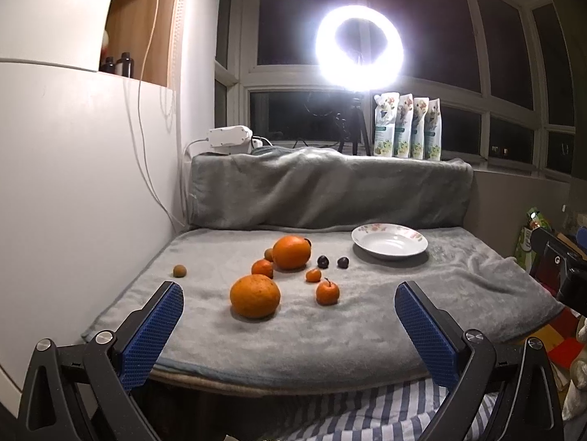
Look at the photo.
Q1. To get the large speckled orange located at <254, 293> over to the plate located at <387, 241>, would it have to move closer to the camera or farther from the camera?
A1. farther

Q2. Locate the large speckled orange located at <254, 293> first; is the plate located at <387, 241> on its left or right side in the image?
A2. right

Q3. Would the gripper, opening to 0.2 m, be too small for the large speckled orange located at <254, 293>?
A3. no

